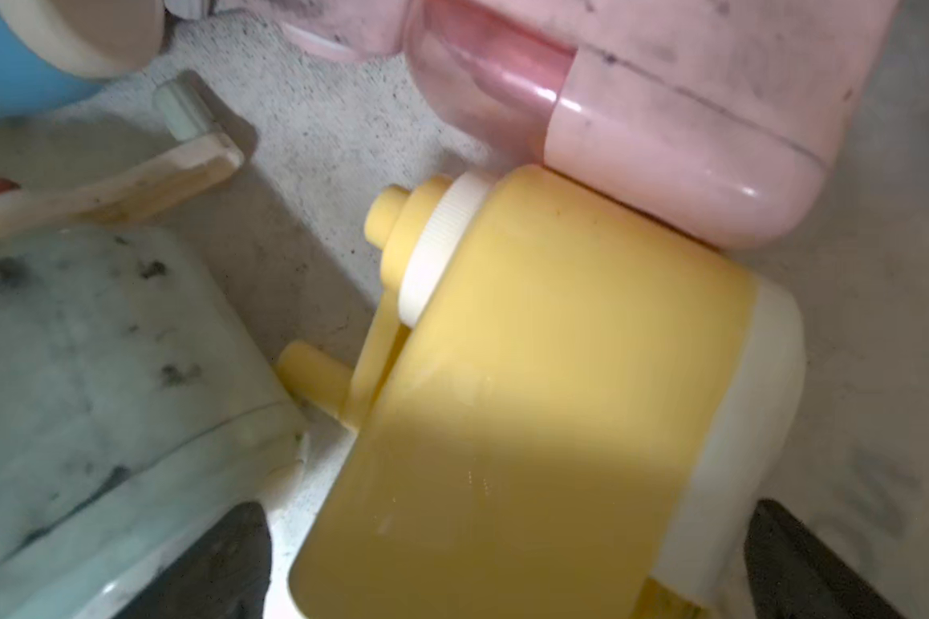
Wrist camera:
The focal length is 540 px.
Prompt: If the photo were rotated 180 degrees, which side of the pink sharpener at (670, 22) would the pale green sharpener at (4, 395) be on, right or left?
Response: right

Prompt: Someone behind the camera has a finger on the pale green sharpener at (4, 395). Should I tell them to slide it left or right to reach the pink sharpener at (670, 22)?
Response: right

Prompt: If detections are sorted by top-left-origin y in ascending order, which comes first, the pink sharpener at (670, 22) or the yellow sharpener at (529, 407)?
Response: the pink sharpener

